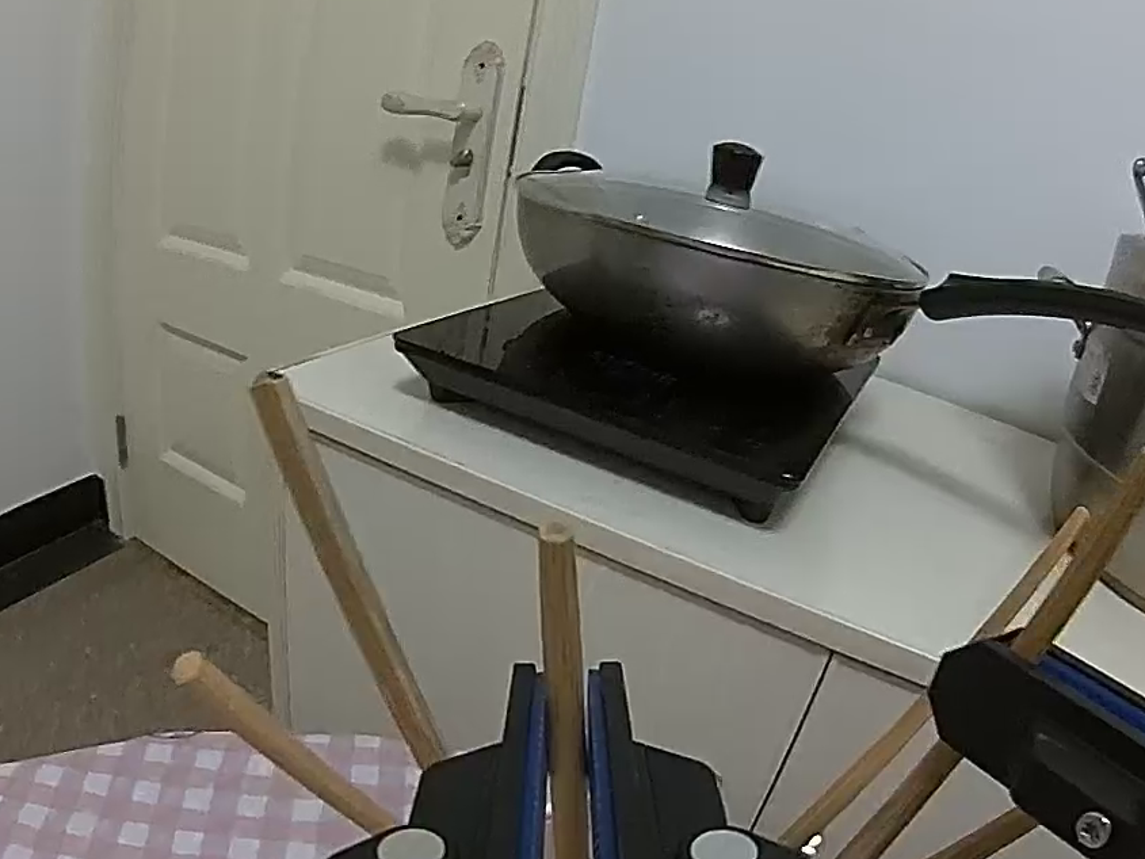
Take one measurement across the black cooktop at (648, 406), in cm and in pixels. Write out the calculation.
True span ≈ 27.0 cm
Endpoints: (403, 354), (826, 444)
Apparent span = √((826 - 403)² + (444 - 354)²) = 432 px
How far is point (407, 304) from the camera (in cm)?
106.0
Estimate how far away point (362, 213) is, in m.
1.044
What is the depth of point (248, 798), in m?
0.315
